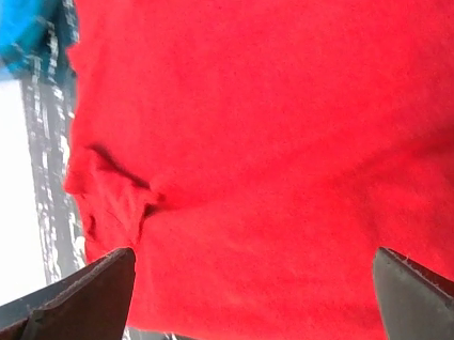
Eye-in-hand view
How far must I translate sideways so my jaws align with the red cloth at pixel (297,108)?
0.024 meters to the right.

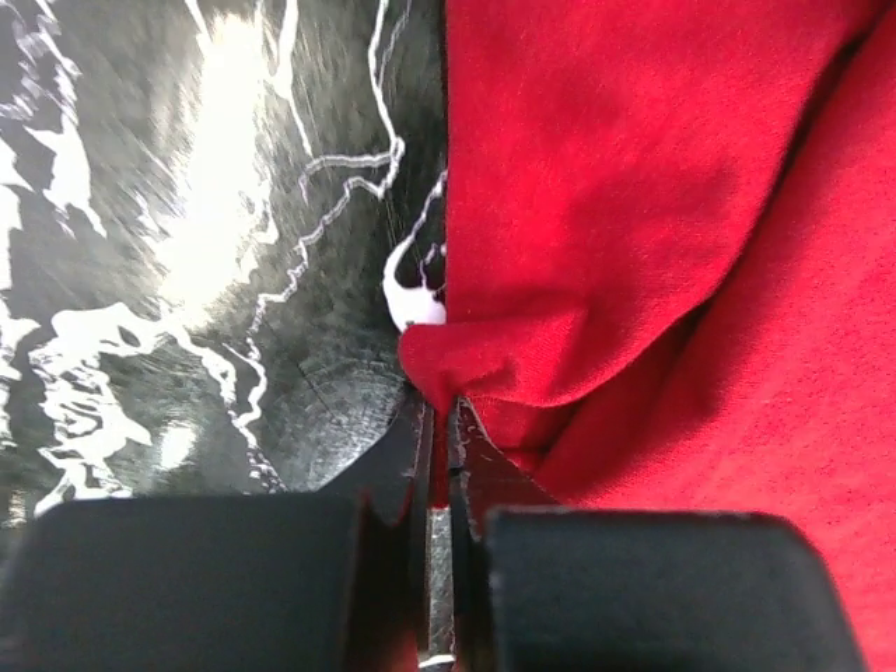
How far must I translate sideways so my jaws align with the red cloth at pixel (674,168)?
0.051 meters to the right.

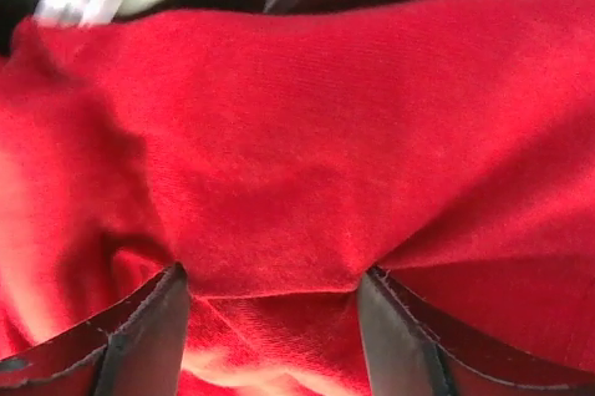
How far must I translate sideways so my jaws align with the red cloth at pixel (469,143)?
0.043 meters to the right.

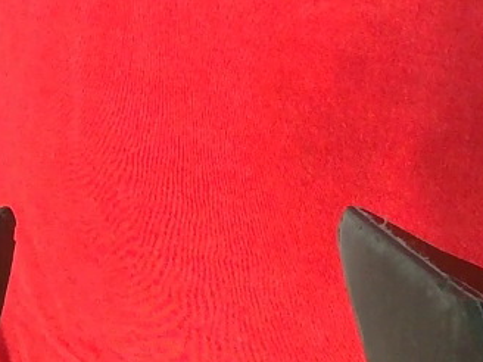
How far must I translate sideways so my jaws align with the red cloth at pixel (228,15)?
0.021 meters to the right.

